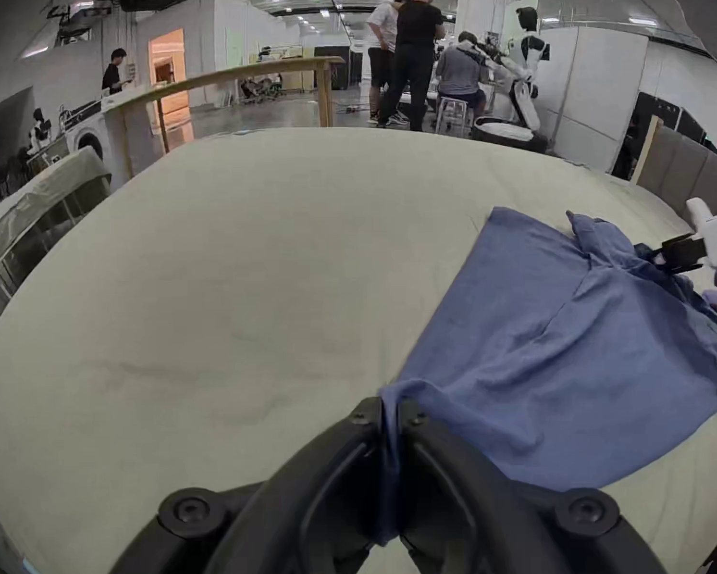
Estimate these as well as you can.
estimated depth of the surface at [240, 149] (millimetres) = 692
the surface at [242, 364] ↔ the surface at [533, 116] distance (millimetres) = 2835
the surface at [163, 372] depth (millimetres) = 197
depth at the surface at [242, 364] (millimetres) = 209
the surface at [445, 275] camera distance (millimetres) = 286
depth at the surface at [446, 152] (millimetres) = 656
